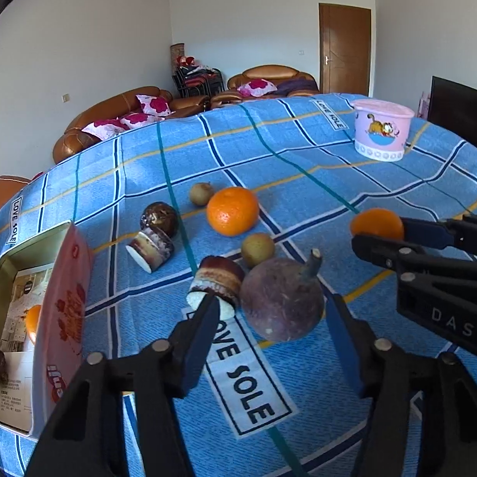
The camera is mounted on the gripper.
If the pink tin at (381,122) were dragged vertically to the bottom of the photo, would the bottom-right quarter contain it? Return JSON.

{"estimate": "yes"}

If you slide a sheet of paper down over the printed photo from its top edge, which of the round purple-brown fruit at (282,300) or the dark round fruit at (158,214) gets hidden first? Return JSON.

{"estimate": "the dark round fruit"}

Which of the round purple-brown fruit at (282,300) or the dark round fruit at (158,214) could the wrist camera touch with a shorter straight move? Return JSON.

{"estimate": "the round purple-brown fruit"}

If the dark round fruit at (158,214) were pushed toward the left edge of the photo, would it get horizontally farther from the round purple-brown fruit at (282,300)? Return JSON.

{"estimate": "yes"}

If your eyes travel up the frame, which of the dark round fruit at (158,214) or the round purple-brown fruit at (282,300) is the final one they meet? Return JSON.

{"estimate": "the dark round fruit"}

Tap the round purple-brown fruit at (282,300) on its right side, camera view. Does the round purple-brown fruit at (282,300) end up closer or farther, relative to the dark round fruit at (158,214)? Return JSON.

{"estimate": "closer"}

